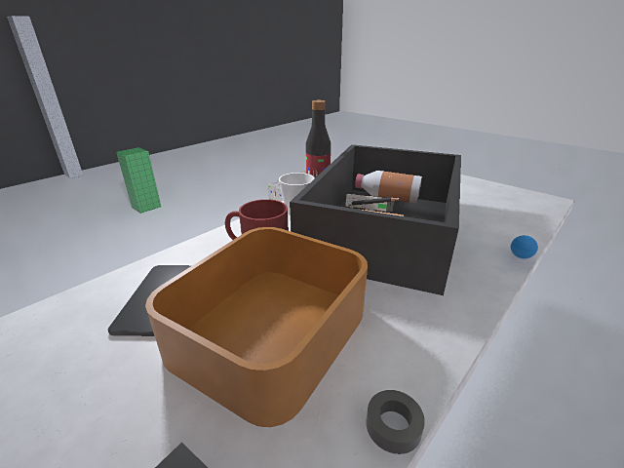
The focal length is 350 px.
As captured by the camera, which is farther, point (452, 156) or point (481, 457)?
point (481, 457)

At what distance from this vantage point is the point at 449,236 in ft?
1.630

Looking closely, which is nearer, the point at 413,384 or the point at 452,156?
the point at 413,384

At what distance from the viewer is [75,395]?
15.51 inches

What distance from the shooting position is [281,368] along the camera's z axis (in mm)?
323

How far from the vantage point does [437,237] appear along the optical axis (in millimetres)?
505

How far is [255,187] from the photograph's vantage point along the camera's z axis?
2866 millimetres

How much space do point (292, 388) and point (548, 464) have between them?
3.545ft

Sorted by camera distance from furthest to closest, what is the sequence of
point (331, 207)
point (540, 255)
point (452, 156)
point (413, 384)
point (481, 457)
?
point (481, 457) → point (452, 156) → point (540, 255) → point (331, 207) → point (413, 384)

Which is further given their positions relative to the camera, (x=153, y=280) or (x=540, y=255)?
(x=540, y=255)

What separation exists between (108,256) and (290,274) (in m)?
1.767

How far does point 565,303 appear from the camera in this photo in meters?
1.602

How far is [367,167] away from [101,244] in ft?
6.083

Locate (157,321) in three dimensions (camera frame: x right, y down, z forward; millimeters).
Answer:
(-168, 95, 377)

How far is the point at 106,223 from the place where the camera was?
7.574 feet

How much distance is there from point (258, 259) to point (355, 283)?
0.672ft

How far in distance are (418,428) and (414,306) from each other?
20.7cm

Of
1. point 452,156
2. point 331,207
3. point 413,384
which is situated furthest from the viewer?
point 452,156

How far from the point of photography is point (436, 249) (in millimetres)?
513

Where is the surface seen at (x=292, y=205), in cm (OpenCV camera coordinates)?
(-3.3, -4.7, 57.0)

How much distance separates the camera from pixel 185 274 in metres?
0.450

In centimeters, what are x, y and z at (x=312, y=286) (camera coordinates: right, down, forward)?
(0.1, 8.4, 56.3)

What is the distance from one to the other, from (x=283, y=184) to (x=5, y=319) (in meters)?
0.512
